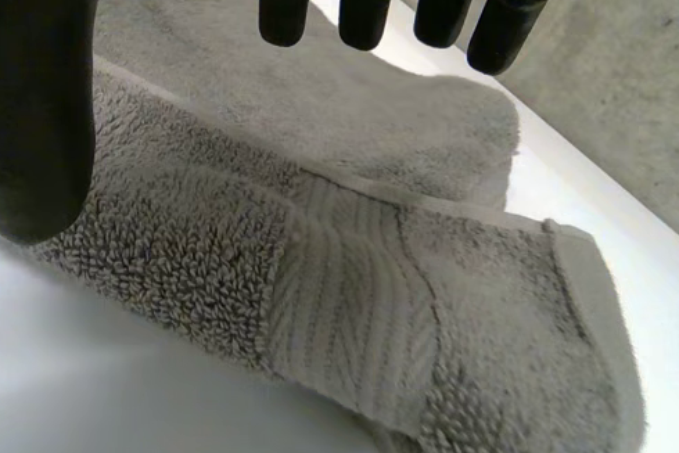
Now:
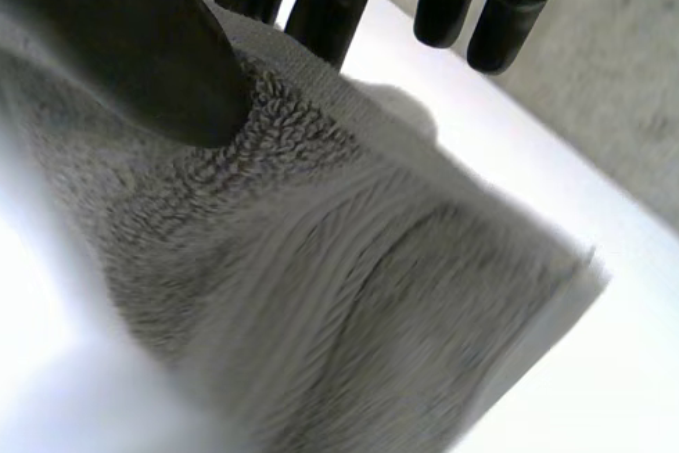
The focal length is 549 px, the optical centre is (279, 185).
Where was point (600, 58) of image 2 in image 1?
[637, 80]
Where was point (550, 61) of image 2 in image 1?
[584, 81]
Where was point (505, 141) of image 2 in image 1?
[542, 159]
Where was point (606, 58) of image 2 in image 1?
[643, 81]
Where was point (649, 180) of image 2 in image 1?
out of view
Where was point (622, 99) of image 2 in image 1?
[659, 122]
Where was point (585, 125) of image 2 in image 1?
[618, 147]
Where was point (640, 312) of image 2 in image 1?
out of view
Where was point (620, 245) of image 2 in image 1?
[665, 271]
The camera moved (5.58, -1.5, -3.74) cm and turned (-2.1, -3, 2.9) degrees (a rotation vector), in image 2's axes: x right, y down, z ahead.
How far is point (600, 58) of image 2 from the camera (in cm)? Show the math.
Same point in image 1: (637, 80)
Lens distortion: small
Without the rotation = (637, 80) rotated by (2.1, 3, -2.9) degrees = (676, 35)
Parallax in x = 676 − 600 = 76 px
Pixels from centre = 676 − 279 = 397 px
Depth = (focal length × move right − pixels from centre × move ahead) / parallax = (549 × 5.58 − 397 × (-3.74)) / 76 = (3063.42 − (-1484.78)) / 76 = 4548.2 / 76 = 59.8 cm
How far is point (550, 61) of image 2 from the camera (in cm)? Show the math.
Same point in image 1: (584, 81)
Lens distortion: small
Without the rotation = (584, 81) rotated by (2.1, 3, -2.9) degrees = (619, 40)
Parallax in x = 619 − 550 = 69 px
Pixels from centre = 619 − 279 = 340 px
Depth = (focal length × move right − pixels from centre × move ahead) / parallax = (549 × 5.58 − 340 × (-3.74)) / 69 = (3063.42 − (-1271.6)) / 69 = 4335.02 / 69 = 62.8 cm
